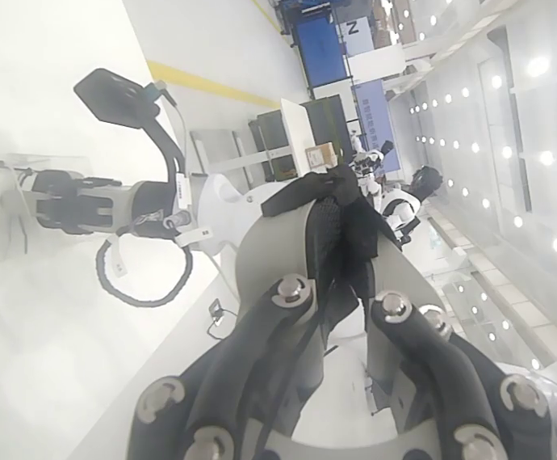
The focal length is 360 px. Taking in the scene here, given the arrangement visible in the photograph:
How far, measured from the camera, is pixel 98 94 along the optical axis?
0.325 m

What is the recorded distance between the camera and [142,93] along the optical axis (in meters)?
0.349

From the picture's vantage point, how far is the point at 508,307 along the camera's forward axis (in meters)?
5.530

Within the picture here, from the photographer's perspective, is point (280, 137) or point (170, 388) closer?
point (170, 388)

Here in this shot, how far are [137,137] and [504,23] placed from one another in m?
6.628

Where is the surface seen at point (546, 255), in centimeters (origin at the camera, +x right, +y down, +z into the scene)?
(440.1, 42.0, 515.4)

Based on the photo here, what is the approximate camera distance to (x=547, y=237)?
504.2 cm

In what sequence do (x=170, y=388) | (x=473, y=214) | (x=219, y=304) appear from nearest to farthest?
1. (x=170, y=388)
2. (x=219, y=304)
3. (x=473, y=214)

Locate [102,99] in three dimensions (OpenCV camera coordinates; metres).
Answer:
(-0.138, -0.109, 0.327)

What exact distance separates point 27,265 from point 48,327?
0.211ft

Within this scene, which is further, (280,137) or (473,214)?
(473,214)

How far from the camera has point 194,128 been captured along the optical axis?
228.1 cm

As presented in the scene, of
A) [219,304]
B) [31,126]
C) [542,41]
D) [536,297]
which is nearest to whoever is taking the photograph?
[31,126]

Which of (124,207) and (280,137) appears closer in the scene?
(124,207)

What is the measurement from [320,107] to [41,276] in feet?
9.014

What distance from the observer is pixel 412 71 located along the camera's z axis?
606.1cm

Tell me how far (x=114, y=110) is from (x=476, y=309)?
656.2cm

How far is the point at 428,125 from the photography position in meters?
6.199

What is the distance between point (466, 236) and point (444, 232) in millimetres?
473

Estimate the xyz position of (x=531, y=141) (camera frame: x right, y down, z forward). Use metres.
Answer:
(4.004, -1.404, 4.940)

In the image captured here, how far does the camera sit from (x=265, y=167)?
10.698 ft

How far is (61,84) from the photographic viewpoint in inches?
19.77

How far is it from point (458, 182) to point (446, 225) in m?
0.869
